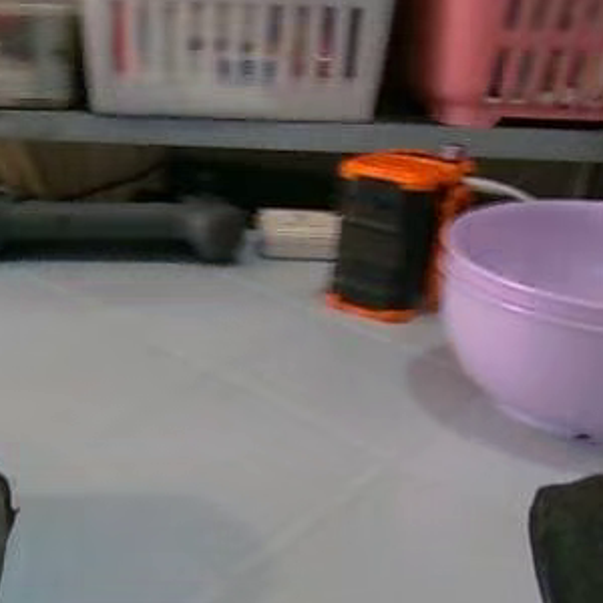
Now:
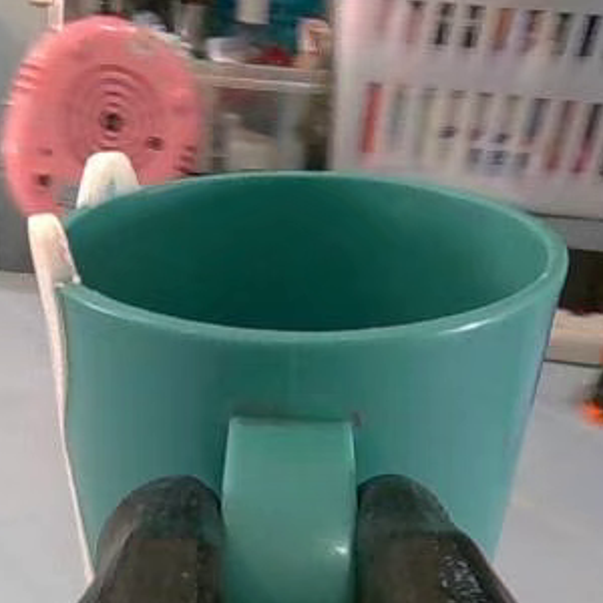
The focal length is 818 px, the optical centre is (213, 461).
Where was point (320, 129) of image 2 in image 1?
[80, 50]
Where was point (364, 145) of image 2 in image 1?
[118, 65]
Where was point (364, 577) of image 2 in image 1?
on the gripper
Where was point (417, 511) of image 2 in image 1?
on the gripper
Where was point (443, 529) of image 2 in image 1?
on the gripper
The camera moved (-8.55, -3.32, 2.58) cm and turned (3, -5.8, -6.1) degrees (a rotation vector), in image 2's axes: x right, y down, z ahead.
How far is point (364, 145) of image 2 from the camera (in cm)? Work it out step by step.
In image 1: (118, 65)
Lens distortion: small
Corrected for the turn = (118, 65) rotated by (-3, 5.8, 6.1) degrees = (241, 115)
Shift in x = 241 − 364 = -123 px
Pixels from centre = 241 − 213 = 28 px
Depth = (focal length × move right − pixels from centre × move ahead) / shift = (818 × (-8.55) − 28 × 2.58) / (-123) = (-6993.9 − 72.24) / (-123) = -7066.14 / (-123) = 57.4 cm
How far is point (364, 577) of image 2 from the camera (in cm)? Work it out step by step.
In image 1: it moves with the camera, so can't triangulate
Depth by eye ≈ 7.5 cm
